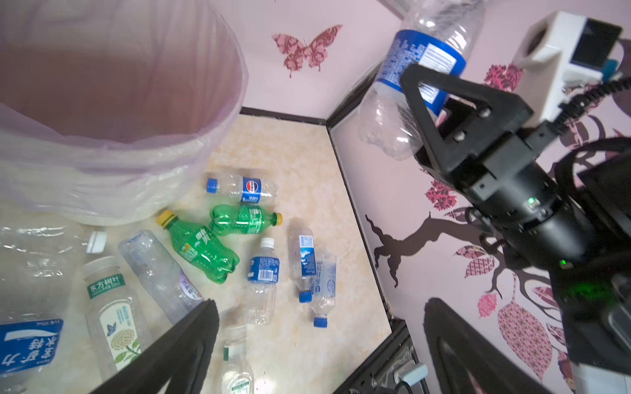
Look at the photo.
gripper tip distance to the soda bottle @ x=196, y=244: 374 millimetres.
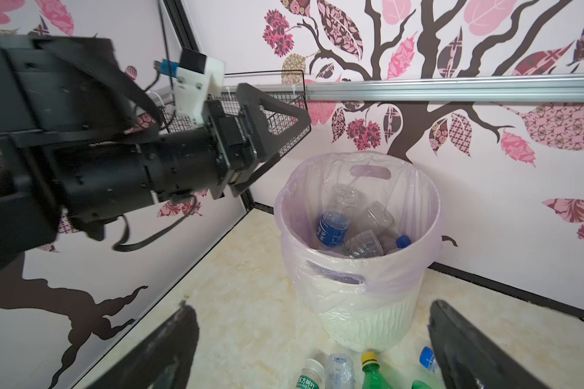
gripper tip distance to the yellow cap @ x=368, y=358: 446 millimetres.
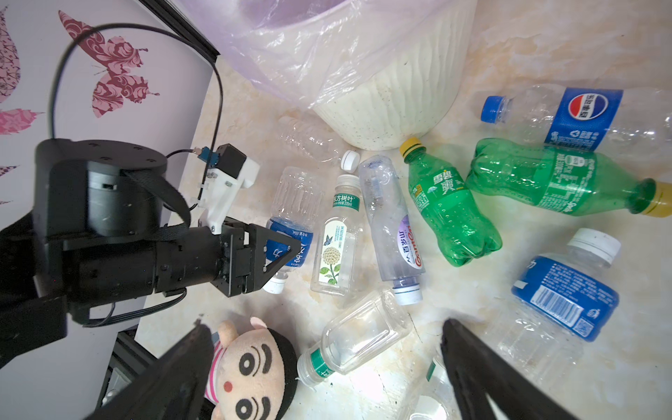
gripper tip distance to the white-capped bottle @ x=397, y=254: 210 millimetres.
